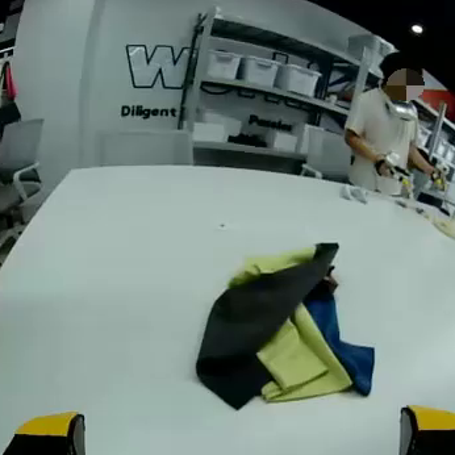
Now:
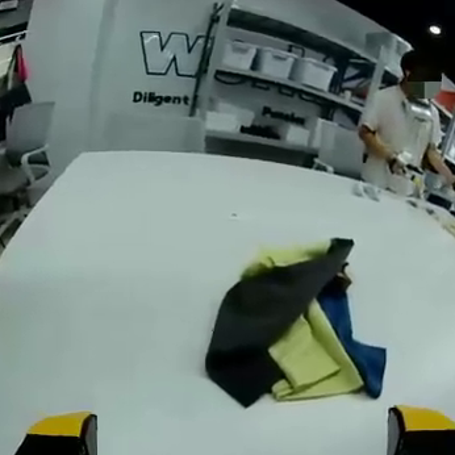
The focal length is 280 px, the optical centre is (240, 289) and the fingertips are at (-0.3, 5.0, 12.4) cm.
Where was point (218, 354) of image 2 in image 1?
[208, 361]
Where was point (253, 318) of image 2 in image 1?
[241, 324]
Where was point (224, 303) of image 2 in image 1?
[212, 311]
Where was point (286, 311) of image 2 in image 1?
[273, 315]
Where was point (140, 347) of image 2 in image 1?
[132, 357]
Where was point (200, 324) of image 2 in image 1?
[190, 332]
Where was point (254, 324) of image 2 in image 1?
[242, 329]
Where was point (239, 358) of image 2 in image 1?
[229, 363]
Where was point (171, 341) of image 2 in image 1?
[163, 350]
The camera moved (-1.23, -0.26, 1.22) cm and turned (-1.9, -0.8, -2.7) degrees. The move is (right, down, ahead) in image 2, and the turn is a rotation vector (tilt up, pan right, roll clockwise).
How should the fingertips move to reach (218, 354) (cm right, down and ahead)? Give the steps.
Match in image 1: (208, 361)
Lens distortion: small
Without the rotation = (208, 361) rotated by (1.9, 0.8, 2.7) degrees = (209, 350)
Shift in x = 209 - 218 = -9 px, too small to triangulate
Depth by eye: about 29.8 cm
Right of the camera: about -2.5 cm
Down from the camera: about 7.1 cm
Offset = (right, down, depth) - fingertips = (-2.5, 7.1, 29.8) - (-0.3, 5.0, 12.4) = (-2.2, 2.1, 17.4) cm
Is that point where the fingertips would close? no
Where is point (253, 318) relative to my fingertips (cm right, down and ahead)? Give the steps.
Match in image 1: (241, 324)
Lens distortion: too large to triangulate
Depth by eye: about 34.9 cm
Right of the camera = (x - centre x) * depth / focal length = (253 - 240) * 34.9 / 280 = 1.6 cm
Down from the camera = (y - centre y) * depth / focal length = (318 - 289) * 34.9 / 280 = 3.6 cm
Offset = (right, down, depth) - fingertips = (1.6, 3.6, 34.9) - (-0.3, 5.0, 12.4) = (1.9, -1.4, 22.5) cm
Is that point where the fingertips would close? no
